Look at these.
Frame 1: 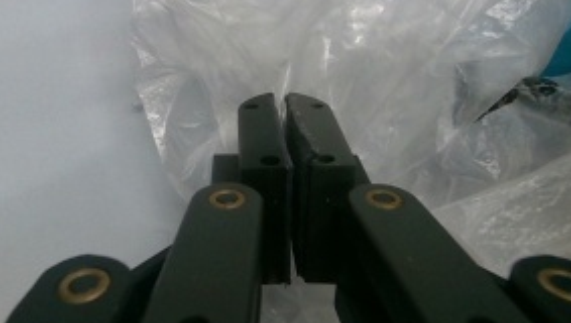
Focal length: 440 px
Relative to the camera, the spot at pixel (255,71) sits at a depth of 4.9 in.
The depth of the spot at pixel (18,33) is 4.5 in.
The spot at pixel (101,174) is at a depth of 4.3 in.
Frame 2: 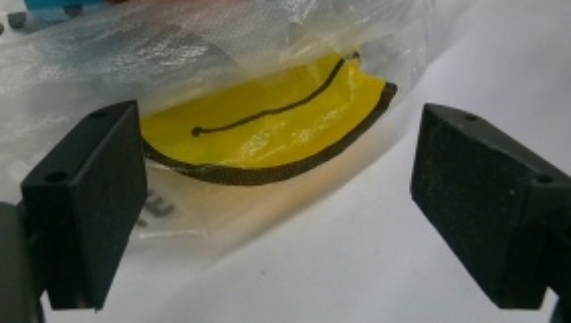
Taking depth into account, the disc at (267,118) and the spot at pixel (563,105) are 6.1 in apart.
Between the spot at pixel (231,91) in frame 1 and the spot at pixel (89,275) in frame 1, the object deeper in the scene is the spot at pixel (231,91) in frame 1.
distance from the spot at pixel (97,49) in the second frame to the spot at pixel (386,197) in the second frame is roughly 4.6 in
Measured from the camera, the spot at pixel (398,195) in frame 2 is 6.9 in away.
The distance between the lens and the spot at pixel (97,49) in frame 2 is 5.1 in.
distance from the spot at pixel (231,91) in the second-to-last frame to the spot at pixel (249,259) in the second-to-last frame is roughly 2.7 in
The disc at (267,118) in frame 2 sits 5.9 in from the camera.
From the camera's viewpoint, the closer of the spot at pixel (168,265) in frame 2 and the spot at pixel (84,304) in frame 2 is the spot at pixel (84,304) in frame 2.
